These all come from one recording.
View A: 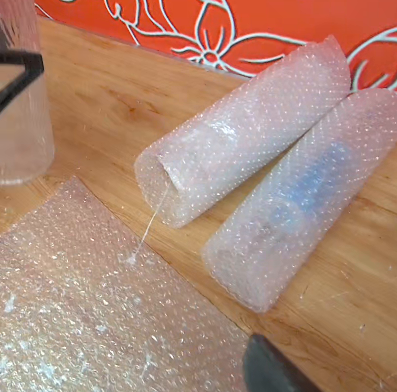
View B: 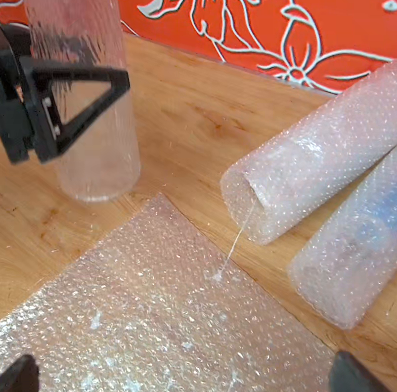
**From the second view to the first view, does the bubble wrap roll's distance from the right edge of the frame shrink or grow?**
grow

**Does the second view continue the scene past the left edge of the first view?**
yes

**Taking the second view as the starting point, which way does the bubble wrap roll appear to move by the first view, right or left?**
left

